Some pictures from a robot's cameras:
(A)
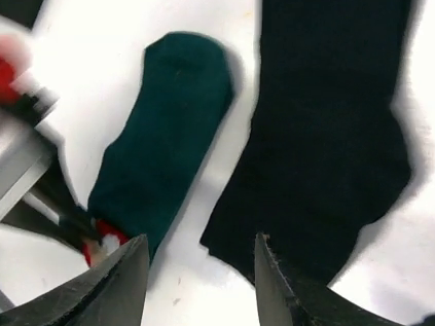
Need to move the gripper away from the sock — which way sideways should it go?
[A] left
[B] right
[B] right

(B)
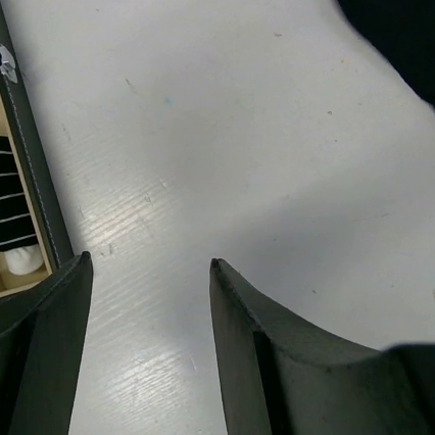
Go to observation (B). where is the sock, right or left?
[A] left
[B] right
[B] right

